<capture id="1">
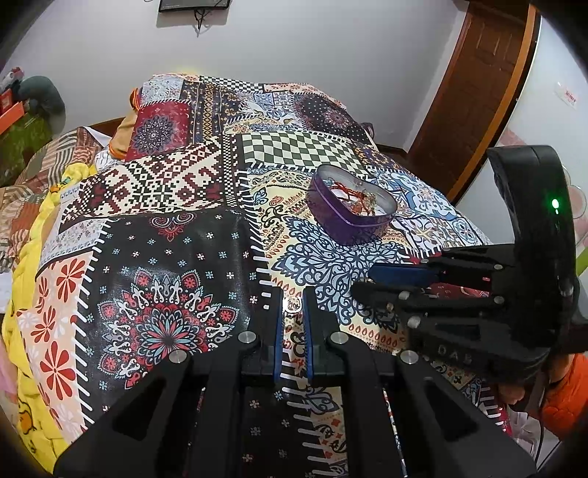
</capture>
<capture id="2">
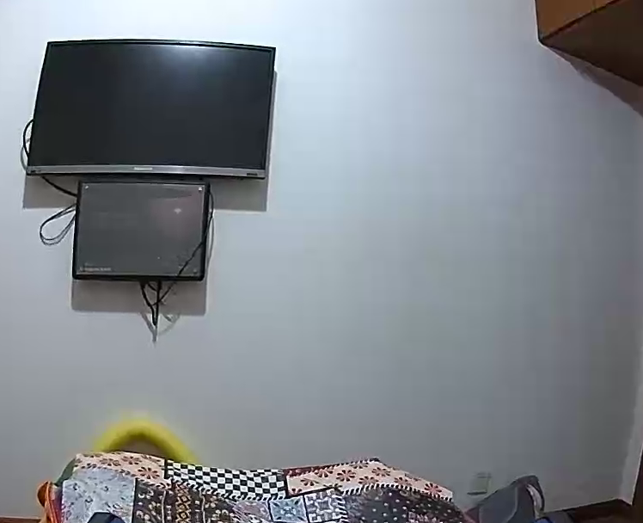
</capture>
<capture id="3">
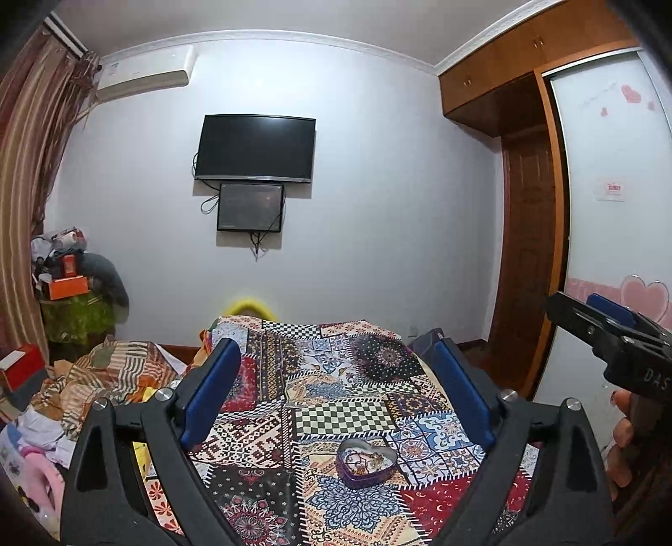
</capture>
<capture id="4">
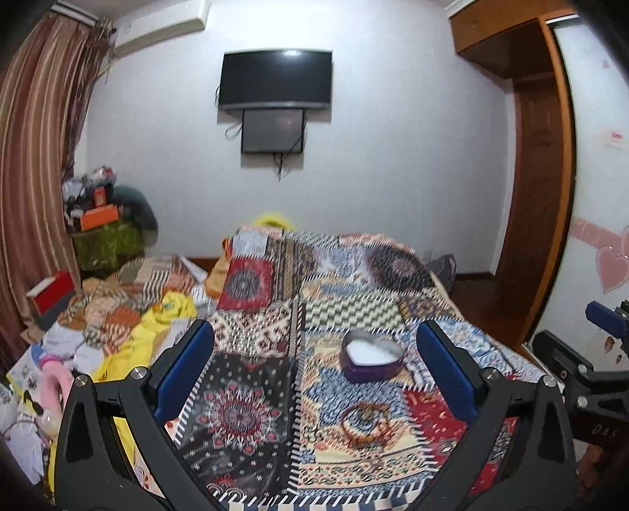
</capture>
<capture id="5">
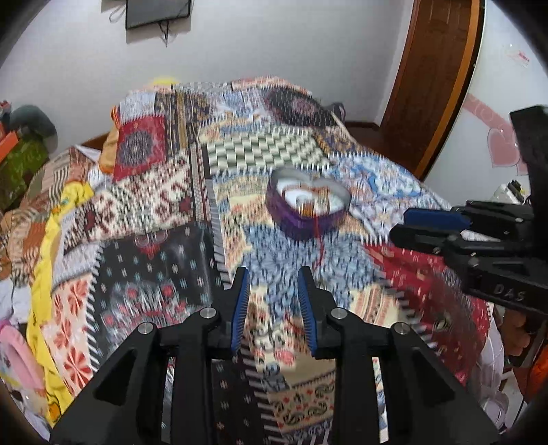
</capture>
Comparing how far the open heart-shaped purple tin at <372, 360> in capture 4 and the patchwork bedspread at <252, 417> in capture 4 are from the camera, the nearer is the patchwork bedspread.
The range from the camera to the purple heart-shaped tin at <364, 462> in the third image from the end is 32.9 centimeters.
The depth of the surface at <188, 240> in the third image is 142.4 centimeters.
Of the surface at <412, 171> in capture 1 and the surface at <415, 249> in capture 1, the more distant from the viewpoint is the surface at <412, 171> in capture 1.
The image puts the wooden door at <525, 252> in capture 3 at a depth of 169.9 centimeters.
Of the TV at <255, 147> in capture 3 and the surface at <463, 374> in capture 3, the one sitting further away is the TV at <255, 147> in capture 3.
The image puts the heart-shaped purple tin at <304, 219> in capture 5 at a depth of 19.5 centimeters.
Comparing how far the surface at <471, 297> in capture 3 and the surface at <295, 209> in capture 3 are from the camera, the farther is the surface at <471, 297> in capture 3.
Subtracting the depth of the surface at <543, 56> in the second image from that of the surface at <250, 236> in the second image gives -31.7 centimeters.
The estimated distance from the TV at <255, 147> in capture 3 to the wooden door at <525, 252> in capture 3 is 214.7 centimeters.
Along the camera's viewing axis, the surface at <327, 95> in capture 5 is 159.0 centimeters out.
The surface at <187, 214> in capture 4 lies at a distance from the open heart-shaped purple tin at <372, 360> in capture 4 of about 163.9 centimeters.
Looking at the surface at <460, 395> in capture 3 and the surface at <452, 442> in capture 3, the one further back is the surface at <452, 442> in capture 3.
